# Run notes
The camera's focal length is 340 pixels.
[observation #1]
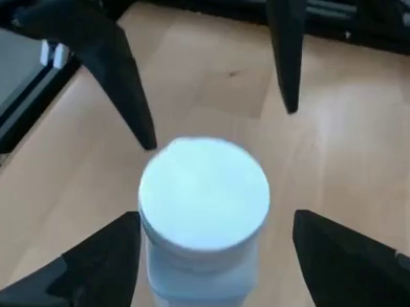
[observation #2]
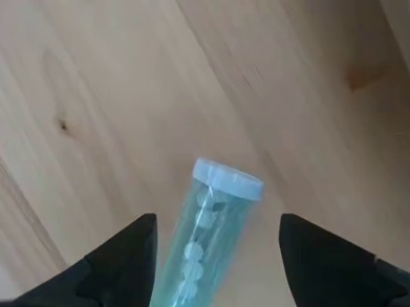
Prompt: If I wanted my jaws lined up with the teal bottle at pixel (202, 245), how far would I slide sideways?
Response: 0.6cm to the left

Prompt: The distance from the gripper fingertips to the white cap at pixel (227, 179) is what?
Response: 2.3cm

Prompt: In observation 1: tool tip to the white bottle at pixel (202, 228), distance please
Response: 1.5cm

